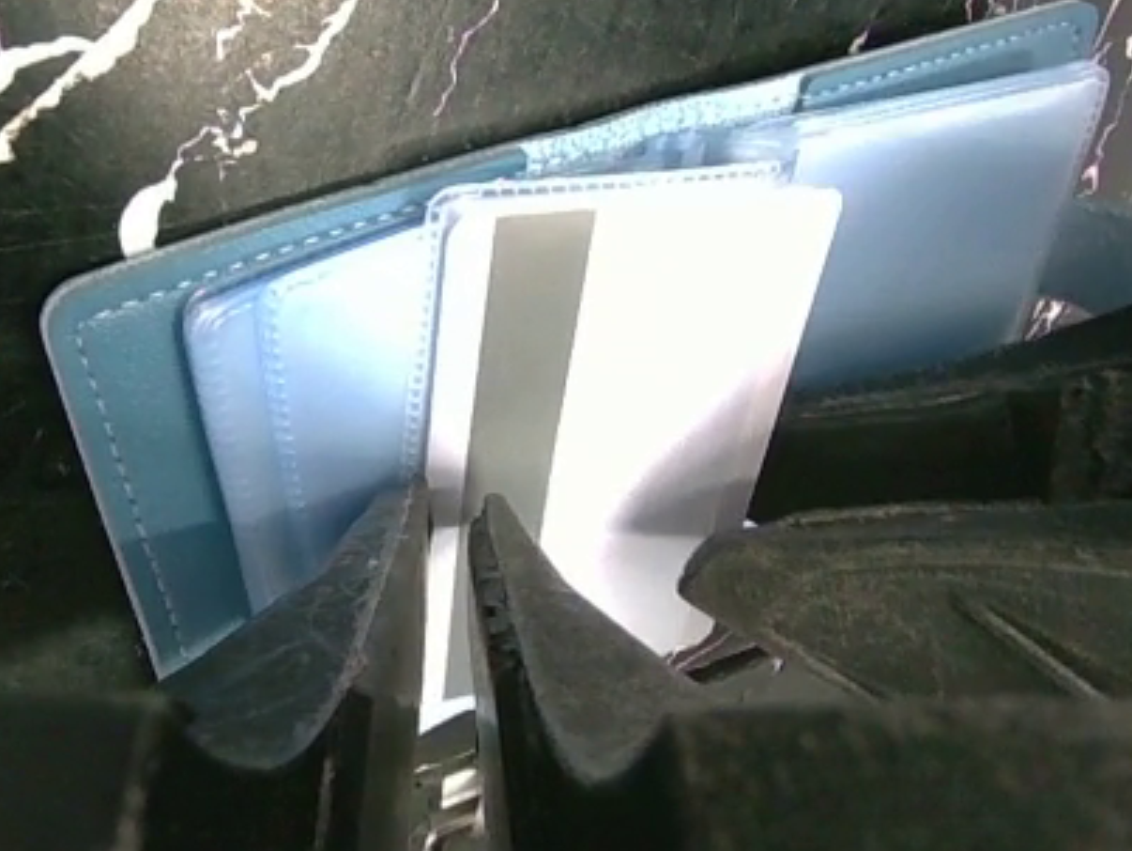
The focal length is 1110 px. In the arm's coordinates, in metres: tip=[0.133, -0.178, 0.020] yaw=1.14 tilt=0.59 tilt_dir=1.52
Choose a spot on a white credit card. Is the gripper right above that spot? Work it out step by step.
White credit card: at (609, 364)
Going straight down, the gripper lands at: (439, 507)
Offset right in the picture ≈ 0.024 m
Offset up in the picture ≈ 0.018 m
Picture right, in the arm's axes = (cos(yaw), sin(yaw)) = (cos(1.14), sin(1.14)) = (0.418, 0.909)
Picture up, in the arm's axes = (-sin(yaw), cos(yaw)) = (-0.909, 0.418)
Move = offset right * picture right + offset up * picture up = 0.024 * (0.418, 0.909) + 0.018 * (-0.909, 0.418) = (-0.006, 0.029) m
New position = tip + move = (0.133, -0.178) + (-0.006, 0.029) = (0.127, -0.149) m
Distance to move = sqrt((-0.006)^2 + 0.029^2) = 0.030 m
Lined up (within 0.02 m)? 0.030 >= 0.02, so no
